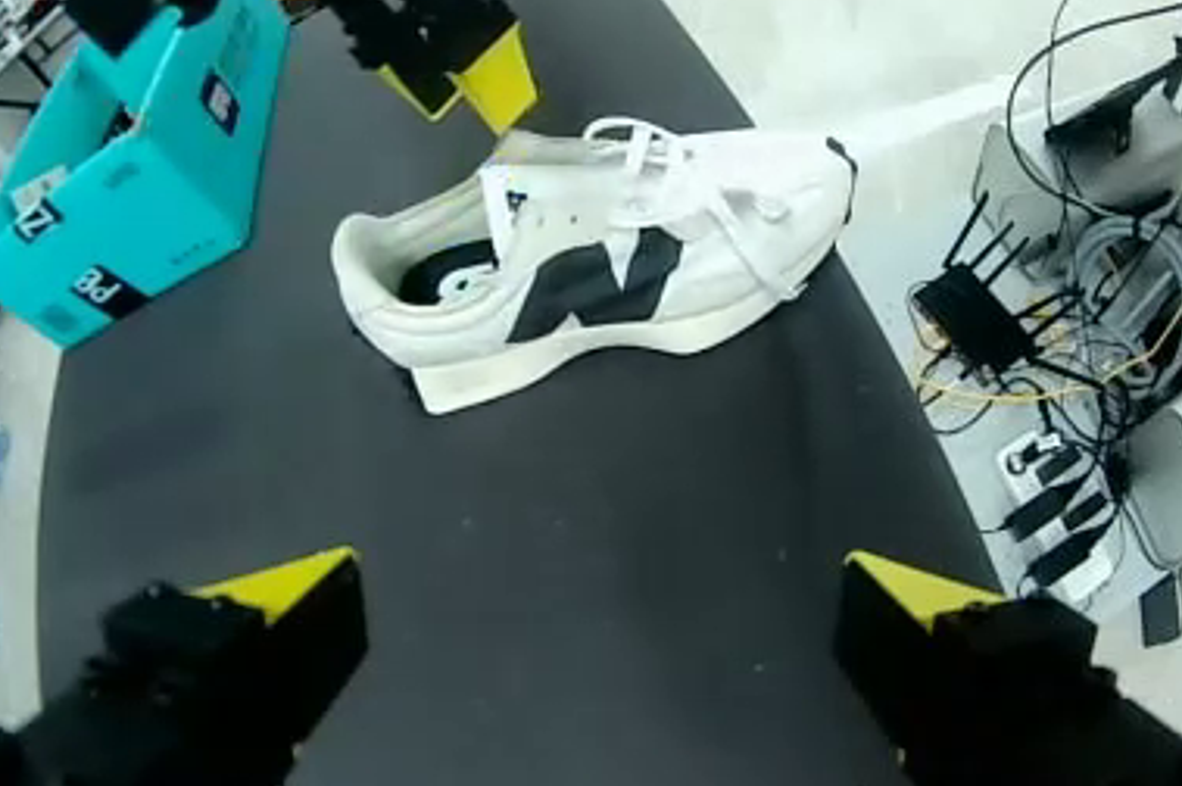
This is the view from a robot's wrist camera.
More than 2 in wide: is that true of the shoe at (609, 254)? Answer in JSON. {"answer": true}
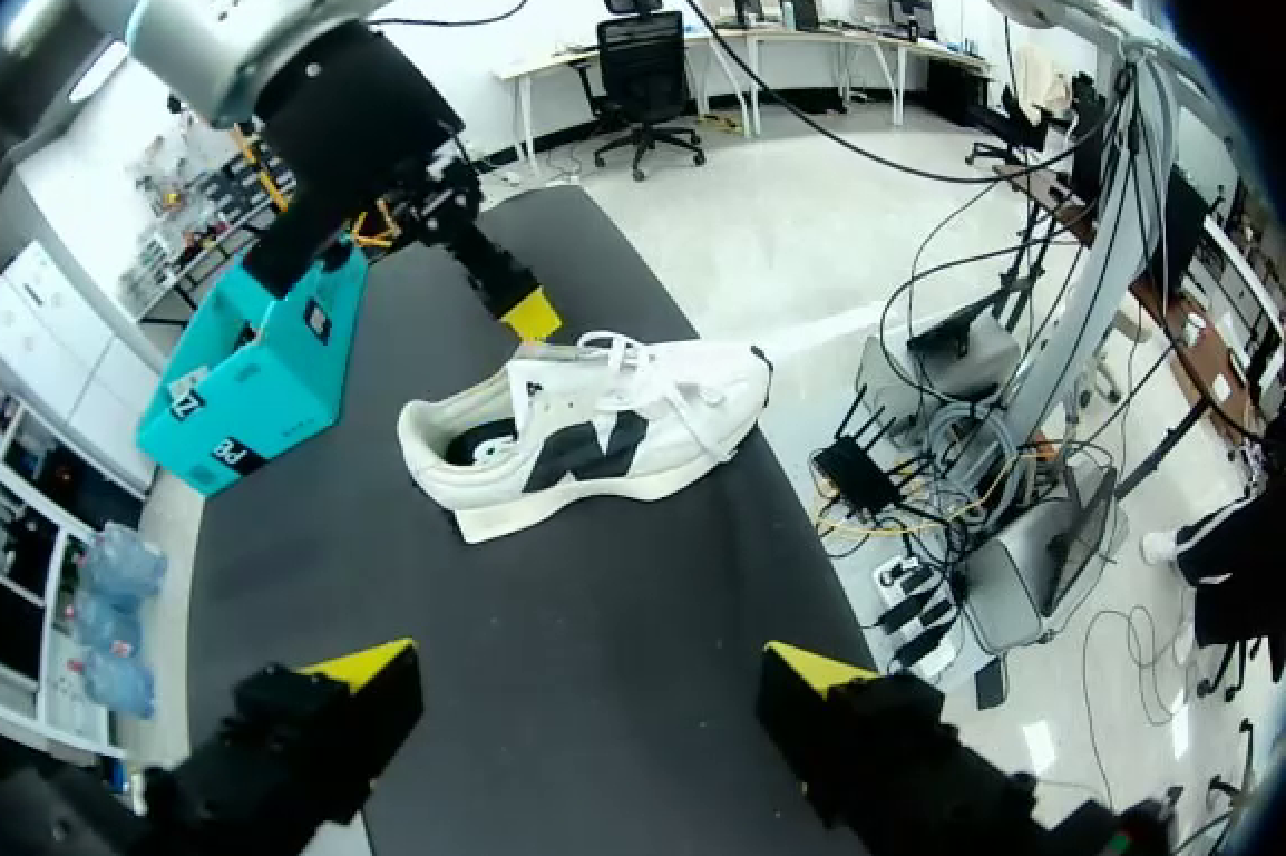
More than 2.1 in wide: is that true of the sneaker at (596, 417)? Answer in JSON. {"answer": true}
